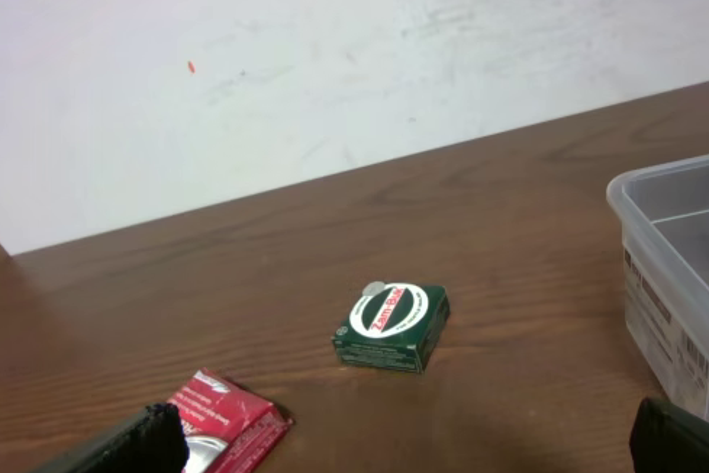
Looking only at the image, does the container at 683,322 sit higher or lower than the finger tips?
In the image, the container at 683,322 appears higher than the finger tips.
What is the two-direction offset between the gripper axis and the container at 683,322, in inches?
Move 4.8 in to the right and 1.5 in down.
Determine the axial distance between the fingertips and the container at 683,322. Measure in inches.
The container at 683,322: 3.7 in.
